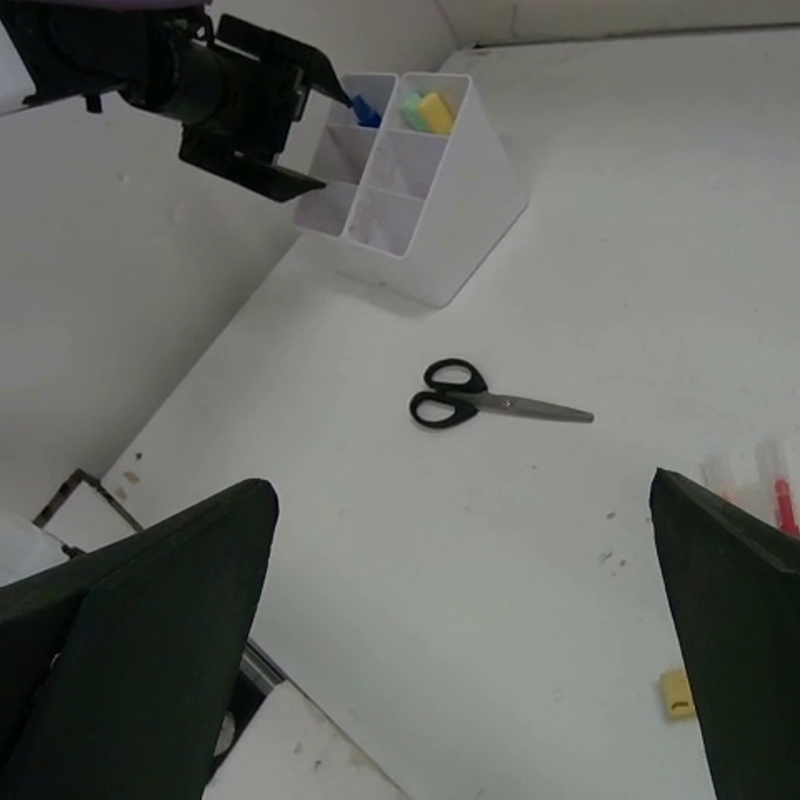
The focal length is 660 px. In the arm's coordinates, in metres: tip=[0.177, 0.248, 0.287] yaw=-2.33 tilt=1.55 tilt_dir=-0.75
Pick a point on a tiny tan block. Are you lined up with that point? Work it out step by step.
Tiny tan block: pixel (672, 682)
Where the gripper would land, going straight down: (701, 731)
Offset right in the image ≈ -0.009 m
Offset up in the image ≈ 0.023 m
Image right, in the arm's axes = (cos(yaw), sin(yaw)) = (cos(-2.33), sin(-2.33)) = (-0.688, -0.725)
Image up, in the arm's axes = (-sin(yaw), cos(yaw)) = (0.725, -0.688)
Move = offset right × image right + offset up × image up = -0.009 × (-0.688, -0.725) + 0.023 × (0.725, -0.688) = (0.023, -0.009) m
Target = tip + move = (0.177, 0.248) + (0.023, -0.009) = (0.200, 0.239) m
Length of the move = √(0.023² + (-0.009)²) = 0.025 m
Lined up (within 0.02 m)? 0.025 ≥ 0.02, so no
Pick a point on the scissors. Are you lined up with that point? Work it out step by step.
Scissors: pixel (465, 399)
Where the gripper would land, going straight down: (701, 731)
Offset right in the image ≈ -0.131 m
Offset up in the image ≈ 0.254 m
Image right, in the arm's axes = (cos(yaw), sin(yaw)) = (cos(-2.33), sin(-2.33)) = (-0.688, -0.725)
Image up, in the arm's axes = (-sin(yaw), cos(yaw)) = (0.725, -0.688)
Move = offset right × image right + offset up × image up = -0.131 × (-0.688, -0.725) + 0.254 × (0.725, -0.688) = (0.274, -0.080) m
Target = tip + move = (0.177, 0.248) + (0.274, -0.080) = (0.451, 0.168) m
Length of the move = √(0.274² + (-0.080)²) = 0.285 m
Lined up (within 0.02 m)? 0.285 ≥ 0.02, so no
